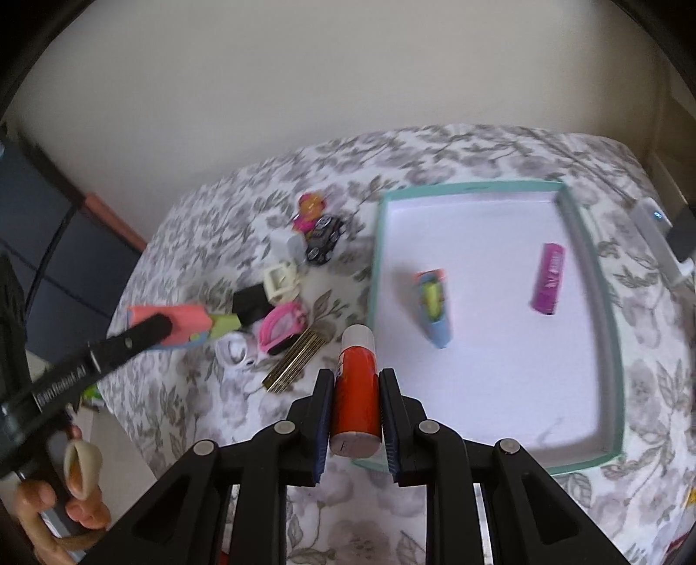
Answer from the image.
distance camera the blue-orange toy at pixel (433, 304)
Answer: Roughly 181 mm from the viewpoint.
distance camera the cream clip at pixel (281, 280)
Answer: Roughly 312 mm from the viewpoint.
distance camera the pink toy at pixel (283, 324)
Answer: Roughly 310 mm from the viewpoint.
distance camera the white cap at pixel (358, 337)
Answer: Roughly 140 mm from the viewpoint.
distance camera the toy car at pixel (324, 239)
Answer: Roughly 318 mm from the viewpoint.
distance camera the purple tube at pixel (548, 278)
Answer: Roughly 203 mm from the viewpoint.
